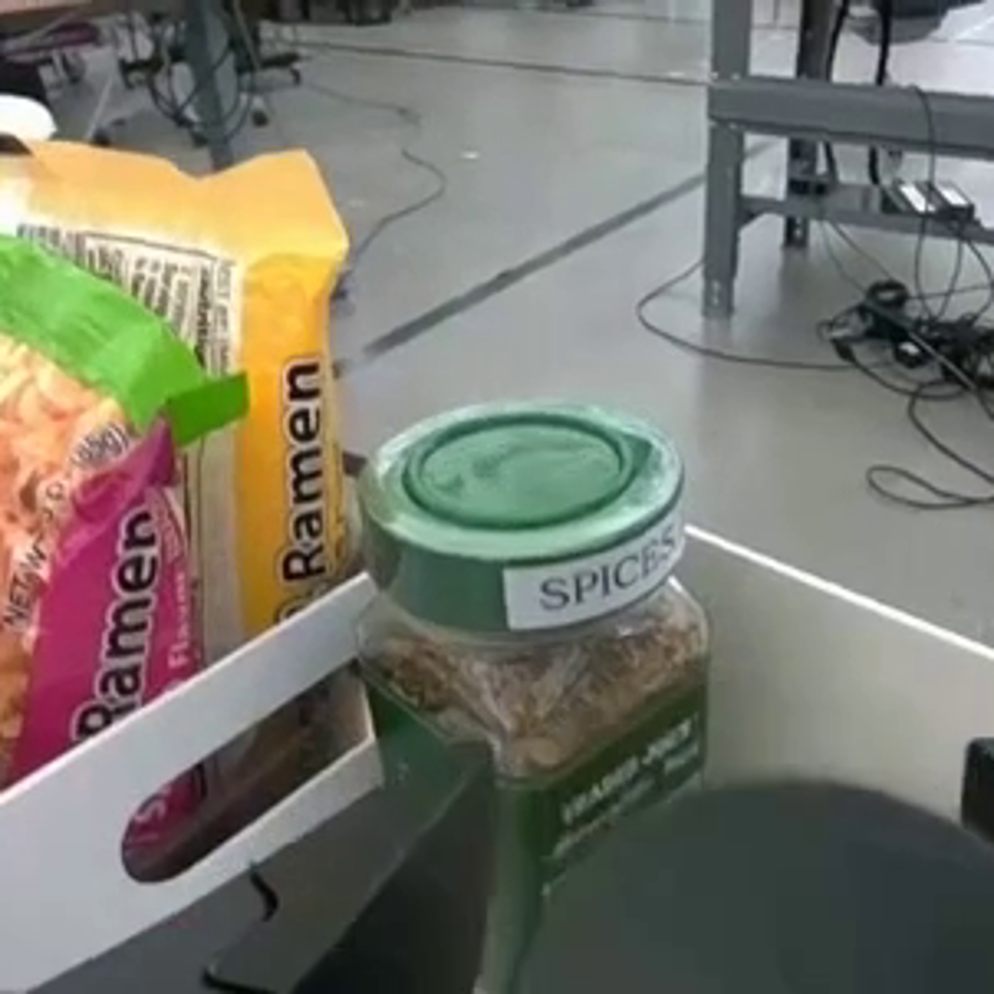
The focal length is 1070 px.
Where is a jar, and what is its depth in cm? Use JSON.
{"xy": [534, 627], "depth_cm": 13.5}
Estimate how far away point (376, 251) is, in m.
3.064
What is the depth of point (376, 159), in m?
3.829
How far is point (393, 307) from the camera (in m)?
2.725
